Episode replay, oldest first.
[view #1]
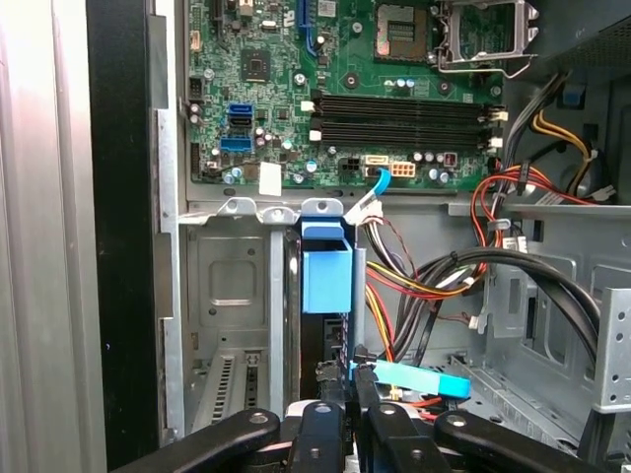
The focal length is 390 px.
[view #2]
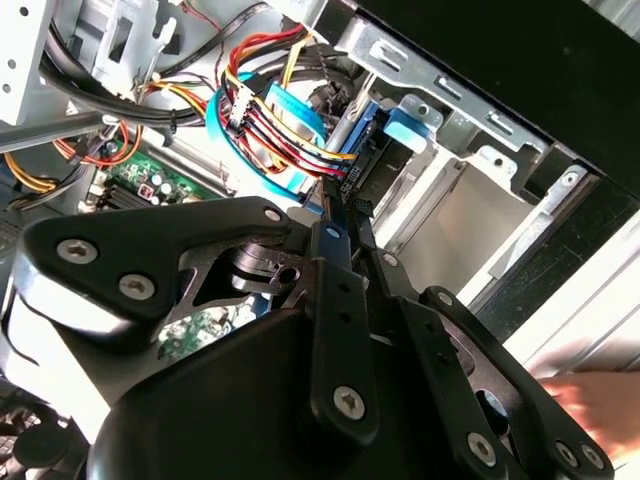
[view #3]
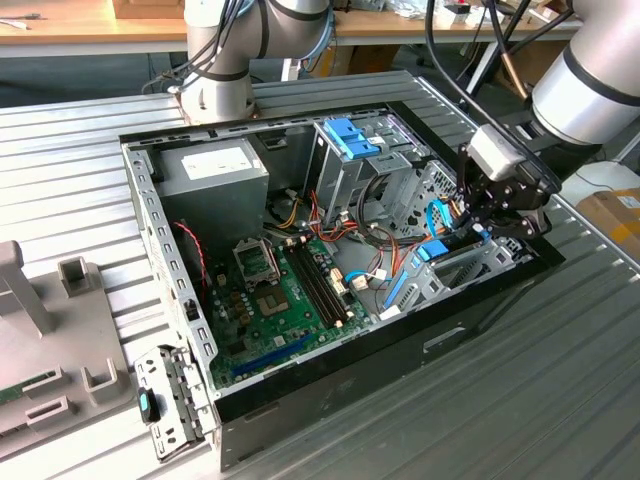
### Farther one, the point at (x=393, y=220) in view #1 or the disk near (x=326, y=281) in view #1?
the point at (x=393, y=220) in view #1

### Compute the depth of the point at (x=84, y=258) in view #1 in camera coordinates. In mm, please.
approx. 307 mm

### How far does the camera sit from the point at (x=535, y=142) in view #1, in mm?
approx. 341 mm

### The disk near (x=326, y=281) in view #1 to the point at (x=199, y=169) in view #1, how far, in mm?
approx. 172 mm

